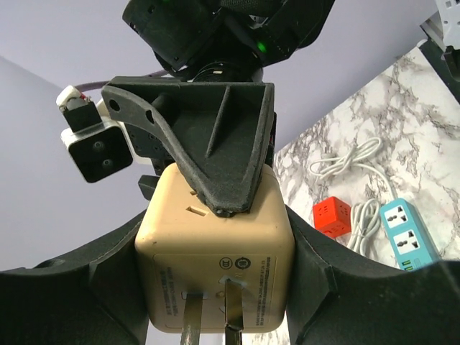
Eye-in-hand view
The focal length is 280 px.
Q1. If the plug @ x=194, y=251 had been mistakenly moved to exactly where the long teal power strip is, which way would it need to go back in the image, left or right?
A1. Left.

Q2. In a camera frame with z pointing forward, is the z-offset from the plug to the long teal power strip positive or negative?
A2. Positive.

Q3. If x increases rightward in the image, is the image x of the plug minus the image x of the long teal power strip positive or negative?
A3. Negative.

Q4. Towing the long teal power strip and the plug away from the lens together, is the long teal power strip the trailing one?
A4. No.

